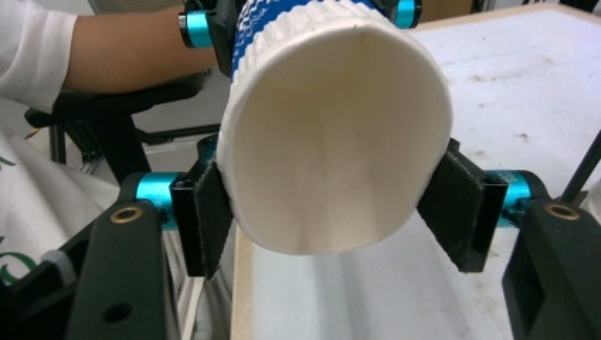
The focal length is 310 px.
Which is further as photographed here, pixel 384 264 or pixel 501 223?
pixel 384 264

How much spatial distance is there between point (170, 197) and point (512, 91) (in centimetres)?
38.9

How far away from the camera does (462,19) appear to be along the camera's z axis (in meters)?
0.53

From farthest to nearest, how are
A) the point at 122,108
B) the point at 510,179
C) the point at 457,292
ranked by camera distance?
the point at 122,108, the point at 457,292, the point at 510,179

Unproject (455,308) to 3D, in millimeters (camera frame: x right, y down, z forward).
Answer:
(93, 82, 181)

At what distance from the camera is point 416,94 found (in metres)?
0.09

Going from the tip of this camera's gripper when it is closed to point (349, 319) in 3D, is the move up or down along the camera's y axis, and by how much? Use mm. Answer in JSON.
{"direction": "down", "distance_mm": 82}

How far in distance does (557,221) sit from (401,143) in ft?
0.16

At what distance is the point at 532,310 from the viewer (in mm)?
68

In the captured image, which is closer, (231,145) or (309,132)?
(231,145)

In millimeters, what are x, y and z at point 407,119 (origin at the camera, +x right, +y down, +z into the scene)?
(35, -17, 100)

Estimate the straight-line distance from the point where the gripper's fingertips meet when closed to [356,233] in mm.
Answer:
19

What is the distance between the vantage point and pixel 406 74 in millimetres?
90

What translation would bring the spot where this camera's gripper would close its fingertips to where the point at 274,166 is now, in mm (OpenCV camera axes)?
(-19, -10, 8)

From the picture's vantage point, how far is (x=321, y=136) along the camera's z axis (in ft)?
0.45

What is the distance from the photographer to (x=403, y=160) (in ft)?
0.35

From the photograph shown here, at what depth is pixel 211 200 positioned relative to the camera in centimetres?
8.5

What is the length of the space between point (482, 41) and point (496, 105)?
182mm

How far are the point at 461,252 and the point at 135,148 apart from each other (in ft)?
1.51

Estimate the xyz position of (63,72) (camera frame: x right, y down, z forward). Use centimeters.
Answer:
(-26.4, -10.9, 34.0)

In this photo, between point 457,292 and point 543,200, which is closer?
point 543,200

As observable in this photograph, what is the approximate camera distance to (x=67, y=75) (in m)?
0.35

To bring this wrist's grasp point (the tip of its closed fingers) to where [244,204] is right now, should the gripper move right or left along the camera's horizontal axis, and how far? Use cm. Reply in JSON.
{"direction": "left", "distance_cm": 2.7}

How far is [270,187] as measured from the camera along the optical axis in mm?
113

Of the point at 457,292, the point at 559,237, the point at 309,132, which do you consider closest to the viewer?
the point at 559,237

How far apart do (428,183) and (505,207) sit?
2.5cm

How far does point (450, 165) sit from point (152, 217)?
82mm
